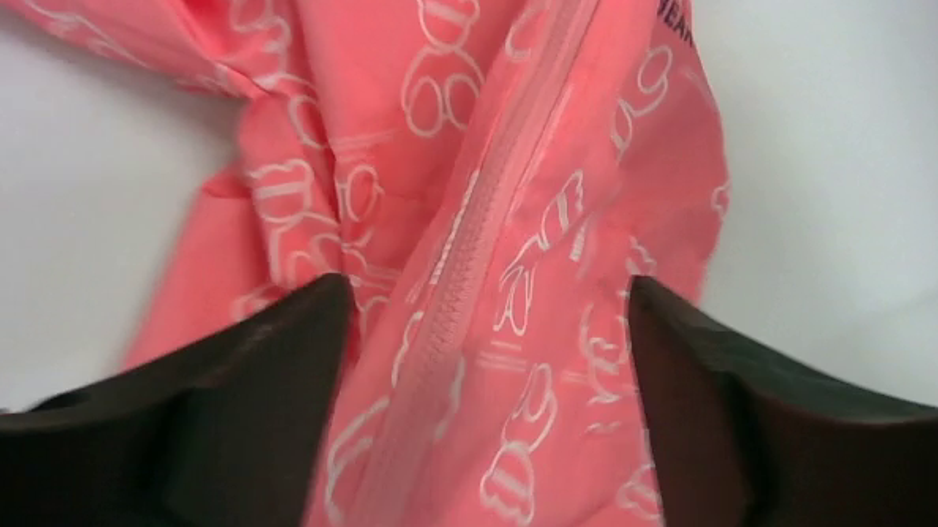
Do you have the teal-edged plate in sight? no
